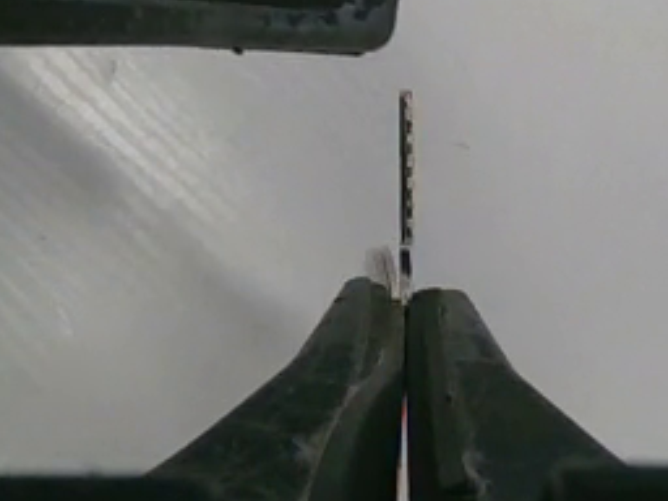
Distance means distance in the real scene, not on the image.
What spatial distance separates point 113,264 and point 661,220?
153mm

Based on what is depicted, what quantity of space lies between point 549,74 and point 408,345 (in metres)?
0.177

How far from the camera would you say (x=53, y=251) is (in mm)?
242

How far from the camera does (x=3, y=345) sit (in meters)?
0.239

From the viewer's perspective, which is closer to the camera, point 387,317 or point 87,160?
point 387,317

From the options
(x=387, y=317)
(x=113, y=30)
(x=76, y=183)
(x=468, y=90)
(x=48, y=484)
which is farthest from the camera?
(x=468, y=90)

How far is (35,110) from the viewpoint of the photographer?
24.1cm

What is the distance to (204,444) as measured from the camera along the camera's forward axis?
87mm

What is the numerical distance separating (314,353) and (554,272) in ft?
0.586

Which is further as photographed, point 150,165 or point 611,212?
point 611,212

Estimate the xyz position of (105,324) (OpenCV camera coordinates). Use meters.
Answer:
(-0.052, 0.017, 0.245)

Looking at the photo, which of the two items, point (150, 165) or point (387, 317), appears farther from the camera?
point (150, 165)

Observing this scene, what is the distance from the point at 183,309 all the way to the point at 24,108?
59 mm

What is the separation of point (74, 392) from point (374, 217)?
8.4 cm

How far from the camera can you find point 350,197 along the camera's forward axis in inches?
10.34

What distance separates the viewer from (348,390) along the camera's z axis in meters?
0.100

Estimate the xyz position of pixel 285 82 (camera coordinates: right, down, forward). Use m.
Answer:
(-0.012, -0.043, 0.258)

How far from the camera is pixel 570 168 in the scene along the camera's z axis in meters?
0.281

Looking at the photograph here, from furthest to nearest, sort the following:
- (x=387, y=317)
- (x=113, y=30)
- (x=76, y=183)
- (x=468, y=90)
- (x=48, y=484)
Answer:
(x=468, y=90)
(x=76, y=183)
(x=387, y=317)
(x=113, y=30)
(x=48, y=484)

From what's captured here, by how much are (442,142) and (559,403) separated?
7.8 centimetres

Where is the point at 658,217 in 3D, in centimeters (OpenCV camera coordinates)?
(9.4, -0.9, 29.0)

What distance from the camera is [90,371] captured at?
9.61 inches

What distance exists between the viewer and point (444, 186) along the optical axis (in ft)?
0.887
